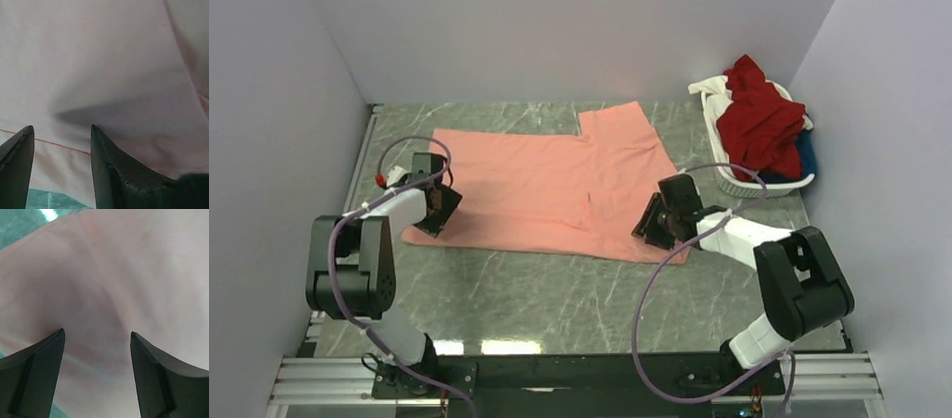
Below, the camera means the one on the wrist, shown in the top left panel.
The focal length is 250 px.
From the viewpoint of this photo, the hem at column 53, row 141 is 17.8 cm away.
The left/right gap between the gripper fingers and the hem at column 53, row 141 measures 0.7 cm left.
